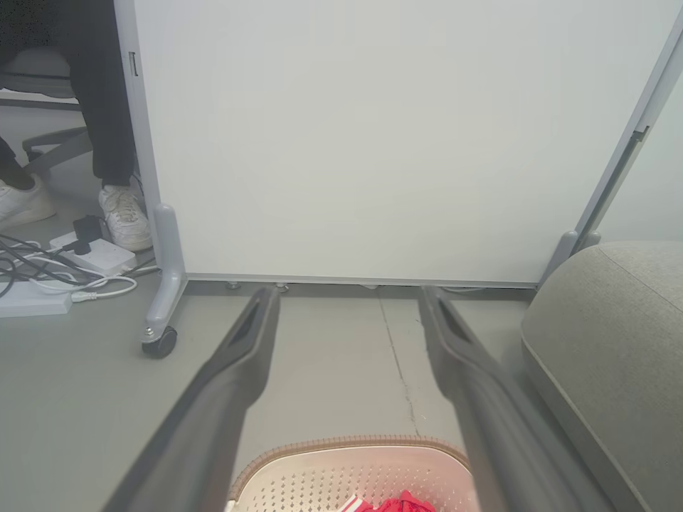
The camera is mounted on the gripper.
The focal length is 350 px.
Out of pixel x=448, y=141 and pixel x=281, y=77, the one further from the camera is pixel x=448, y=141.
From the lens, pixel x=65, y=341 is about 26 inches away.
Pixel x=273, y=484 has a depth from the camera of 16 inches.
The picture puts pixel x=38, y=326 at a depth of 27 inches.
